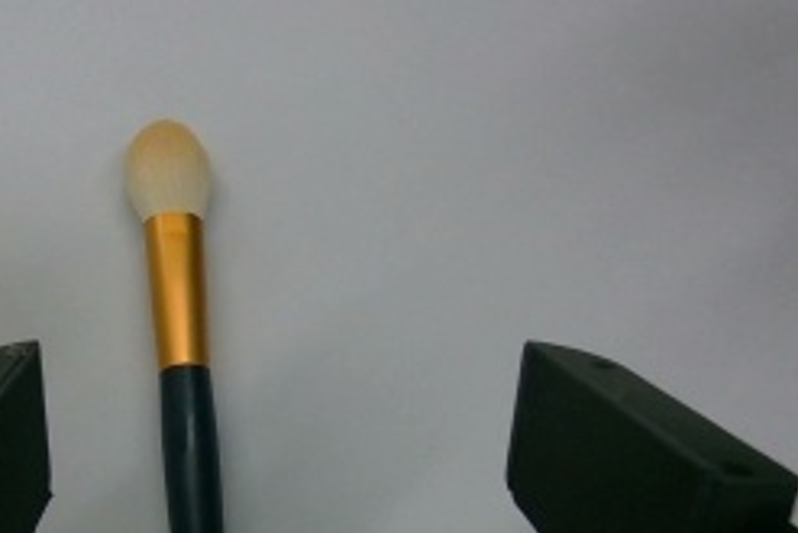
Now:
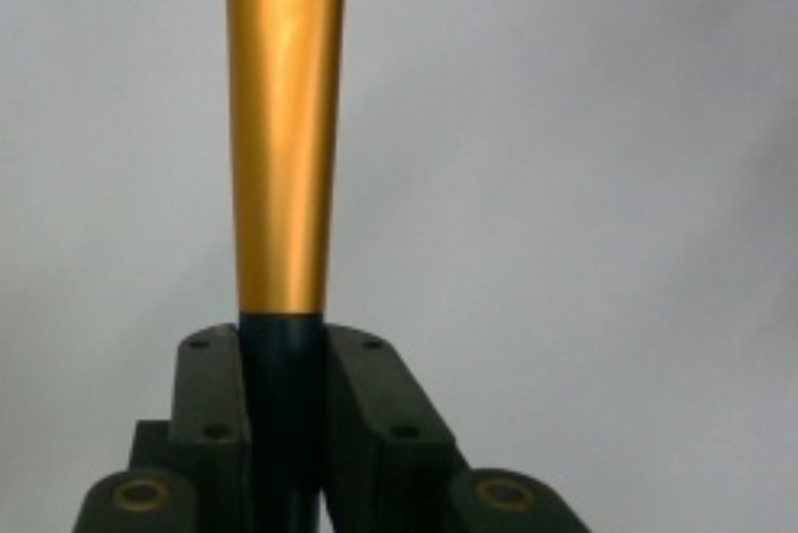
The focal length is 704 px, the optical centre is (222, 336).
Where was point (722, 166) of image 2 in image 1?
[775, 207]
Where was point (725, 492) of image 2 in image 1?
hidden
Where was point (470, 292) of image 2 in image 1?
[491, 294]
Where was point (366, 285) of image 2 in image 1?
[384, 278]
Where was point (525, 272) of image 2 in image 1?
[551, 282]
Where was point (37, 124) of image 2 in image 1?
[102, 127]
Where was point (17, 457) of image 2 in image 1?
hidden
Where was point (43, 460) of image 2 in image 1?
hidden
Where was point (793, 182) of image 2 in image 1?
out of view
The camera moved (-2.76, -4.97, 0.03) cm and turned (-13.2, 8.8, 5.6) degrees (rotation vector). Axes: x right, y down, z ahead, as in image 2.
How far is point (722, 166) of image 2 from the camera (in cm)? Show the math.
Same point in image 1: (775, 207)
Lens distortion: small
Corrected for the turn = (775, 207) rotated by (13.2, -8.8, -5.6) degrees = (629, 3)
Parallax in y = 3 - 166 = -163 px
Pixels from centre = 3 - 336 = -333 px
Depth = (focal length × move down - pixels from centre × move ahead) / parallax = (704 × (-4.97) - (-333) × 0.03) / (-163) = (-3498.88 - (-9.99)) / (-163) = -3488.89 / (-163) = 21.4 cm
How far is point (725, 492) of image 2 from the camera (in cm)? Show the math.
Same point in image 1: hidden, so can't triangulate
Depth ≈ 18.6 cm
